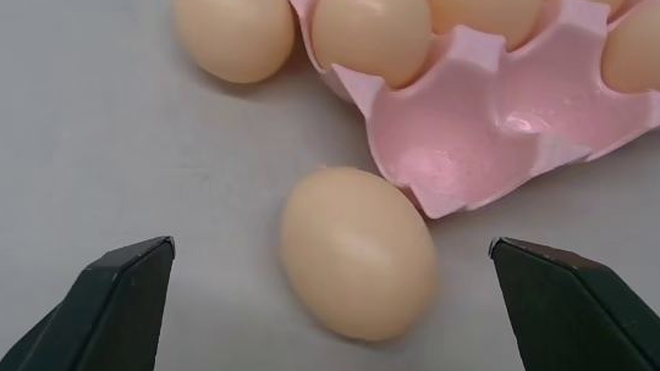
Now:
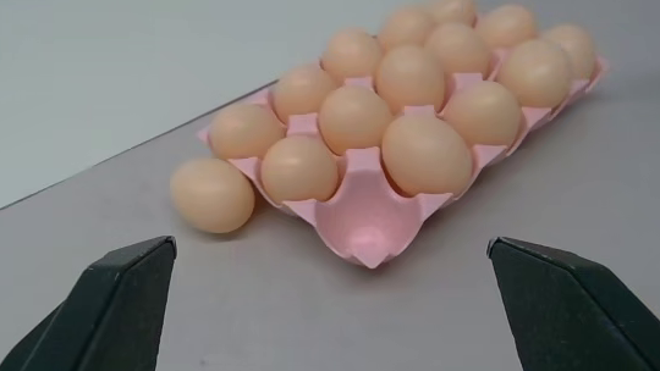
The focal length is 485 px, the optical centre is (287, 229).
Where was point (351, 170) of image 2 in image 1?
[453, 56]
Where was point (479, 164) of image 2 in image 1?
[648, 122]
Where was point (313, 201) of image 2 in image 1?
[378, 82]
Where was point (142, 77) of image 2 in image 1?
out of view
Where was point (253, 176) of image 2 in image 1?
[302, 11]
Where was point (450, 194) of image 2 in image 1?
[587, 150]
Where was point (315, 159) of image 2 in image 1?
[405, 18]
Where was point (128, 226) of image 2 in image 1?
[105, 26]
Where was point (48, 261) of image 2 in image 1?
out of view
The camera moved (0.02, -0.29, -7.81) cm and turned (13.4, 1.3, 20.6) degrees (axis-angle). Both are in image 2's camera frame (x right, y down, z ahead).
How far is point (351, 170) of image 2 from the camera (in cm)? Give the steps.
In image 1: (453, 56)
Lens distortion: small
Corrected for the turn = (453, 56) rotated by (-13.4, -1.3, -20.6) degrees = (384, 133)
Disparity in y = 133 - 170 = -37 px
Pixels from centre = 133 - 229 = -96 px
Depth = (focal length * move down - pixels from centre * move ahead) / disparity = (485 * (-0.29) - (-96) * (-7.81)) / (-37) = (-140.65 - 749.76) / (-37) = -890.41 / (-37) = 24.1 cm
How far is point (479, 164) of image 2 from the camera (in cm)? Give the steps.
In image 1: (648, 122)
Lens distortion: small
Corrected for the turn = (648, 122) rotated by (-13.4, -1.3, -20.6) degrees = (577, 126)
Disparity in x = 577 - 479 = 98 px
Pixels from centre = 577 - 287 = 290 px
Depth = (focal length * move right - pixels from centre * move ahead) / disparity = (485 * 0.02 - 290 * (-7.81)) / 98 = (9.7 - (-2264.9)) / 98 = 2274.6 / 98 = 23.2 cm
